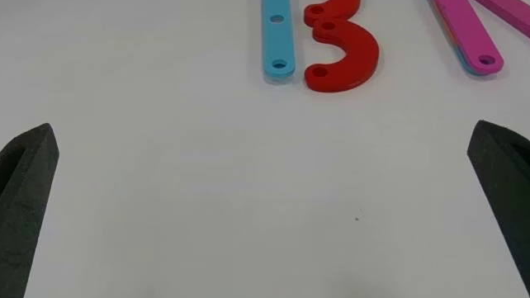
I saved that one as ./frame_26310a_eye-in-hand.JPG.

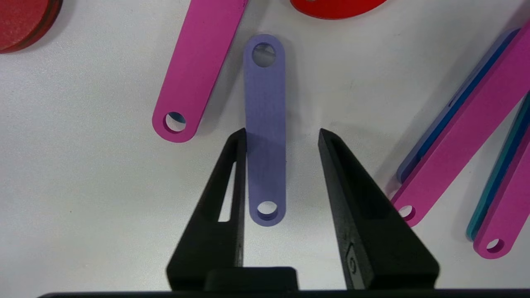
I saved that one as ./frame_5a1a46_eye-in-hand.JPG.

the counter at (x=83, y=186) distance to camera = 5.3 in.
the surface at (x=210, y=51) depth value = 4.2 in.
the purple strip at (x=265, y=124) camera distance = 4.7 in.
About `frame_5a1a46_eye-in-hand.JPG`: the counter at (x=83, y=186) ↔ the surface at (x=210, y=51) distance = 3.7 in.
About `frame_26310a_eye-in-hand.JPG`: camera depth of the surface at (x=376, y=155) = 11.4 in.
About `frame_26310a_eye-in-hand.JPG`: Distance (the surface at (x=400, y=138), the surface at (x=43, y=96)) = 8.7 in.
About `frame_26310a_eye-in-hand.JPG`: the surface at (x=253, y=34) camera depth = 14.6 in.
